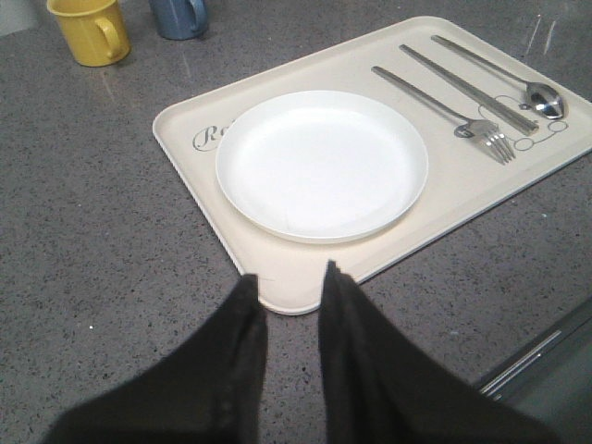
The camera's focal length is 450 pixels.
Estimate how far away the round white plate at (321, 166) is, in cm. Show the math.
Real size ≈ 18.0 cm
Opposite edges: (216, 166), (427, 166)
Size in the image = 427 − 216 = 211 px
Depth = focal length × real size ÷ size in the image = 450 × 18.0 ÷ 211 = 38.4 cm
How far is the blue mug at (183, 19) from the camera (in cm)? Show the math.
Real size ≈ 6.6 cm
Opposite edges: (155, 19), (207, 19)
Size in the image = 207 − 155 = 52 px
Depth = focal length × real size ÷ size in the image = 450 × 6.6 ÷ 52 = 57.1 cm
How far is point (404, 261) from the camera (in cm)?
34.1
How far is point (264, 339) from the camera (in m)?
0.108
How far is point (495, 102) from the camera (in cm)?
45.4
